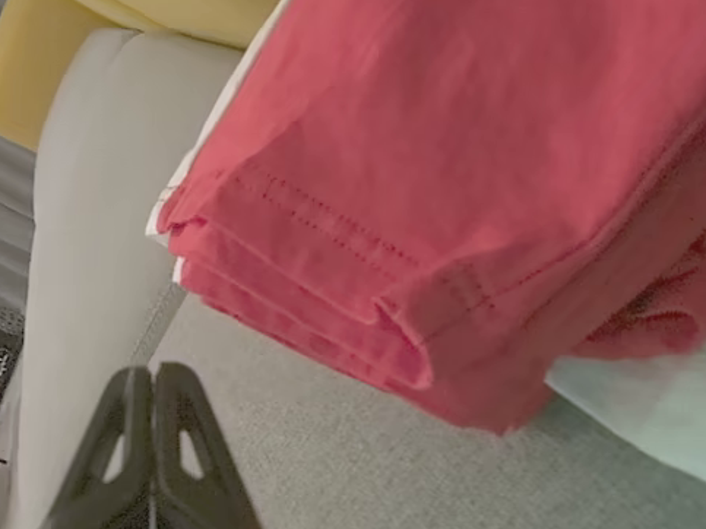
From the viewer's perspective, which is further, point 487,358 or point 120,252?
point 120,252

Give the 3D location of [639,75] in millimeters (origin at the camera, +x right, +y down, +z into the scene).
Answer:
(50, -34, 152)

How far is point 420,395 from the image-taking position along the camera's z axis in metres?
0.15

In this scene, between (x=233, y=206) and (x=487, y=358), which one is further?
(x=233, y=206)

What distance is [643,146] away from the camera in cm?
14.7

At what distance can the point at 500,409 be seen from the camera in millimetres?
162

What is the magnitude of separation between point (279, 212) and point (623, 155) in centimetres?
6.8

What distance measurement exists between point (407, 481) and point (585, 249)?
93 millimetres

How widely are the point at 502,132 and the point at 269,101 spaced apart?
2.61 inches

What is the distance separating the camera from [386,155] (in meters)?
0.17

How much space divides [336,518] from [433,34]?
140 mm

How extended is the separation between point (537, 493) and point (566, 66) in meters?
0.10

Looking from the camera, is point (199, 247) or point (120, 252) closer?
point (199, 247)

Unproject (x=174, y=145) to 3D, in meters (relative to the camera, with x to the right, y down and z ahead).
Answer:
(-0.178, -0.123, 0.732)

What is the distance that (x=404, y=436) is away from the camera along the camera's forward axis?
0.22m

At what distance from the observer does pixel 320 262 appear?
0.17m

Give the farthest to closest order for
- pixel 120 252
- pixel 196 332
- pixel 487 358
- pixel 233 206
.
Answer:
pixel 120 252
pixel 196 332
pixel 233 206
pixel 487 358

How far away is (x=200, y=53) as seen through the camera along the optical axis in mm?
902

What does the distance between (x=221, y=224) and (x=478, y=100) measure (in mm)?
61

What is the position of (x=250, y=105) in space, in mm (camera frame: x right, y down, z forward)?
(-29, -46, 212)

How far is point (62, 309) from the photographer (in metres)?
0.82

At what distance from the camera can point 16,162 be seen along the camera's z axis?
3503 millimetres

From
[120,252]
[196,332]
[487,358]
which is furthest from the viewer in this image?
[120,252]
